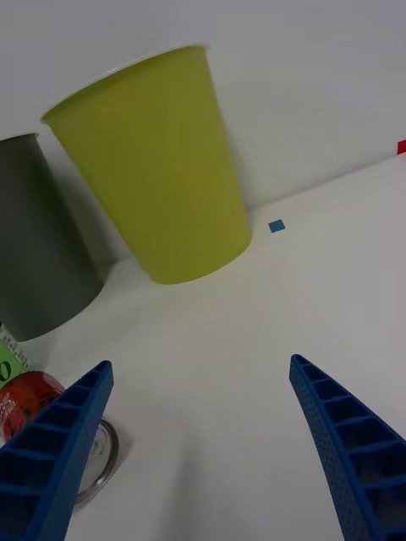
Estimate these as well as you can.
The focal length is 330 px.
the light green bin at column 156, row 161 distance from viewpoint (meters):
0.337
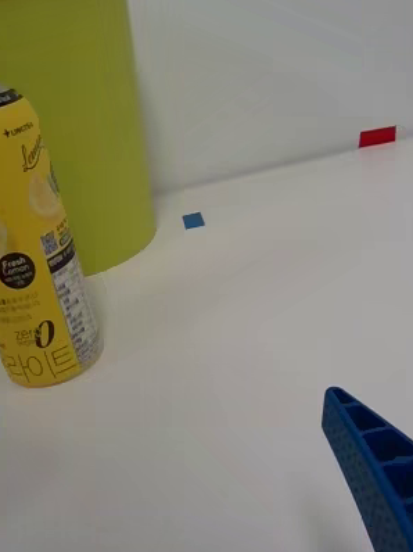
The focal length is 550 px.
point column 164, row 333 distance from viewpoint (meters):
0.359
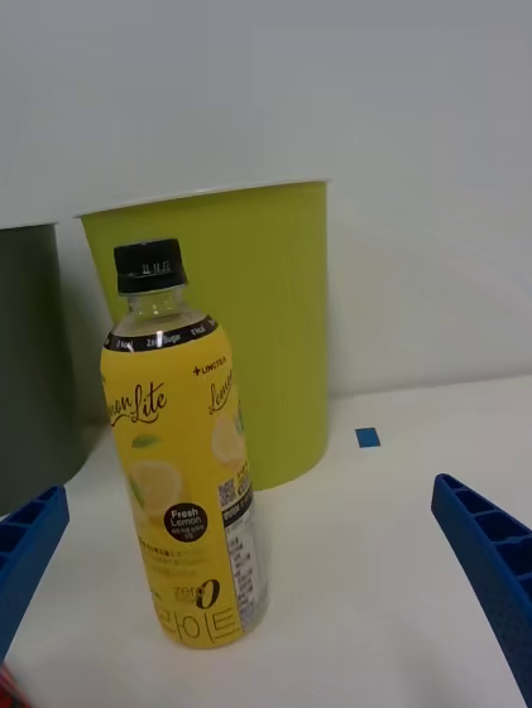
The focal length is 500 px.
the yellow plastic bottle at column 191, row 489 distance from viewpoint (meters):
0.224
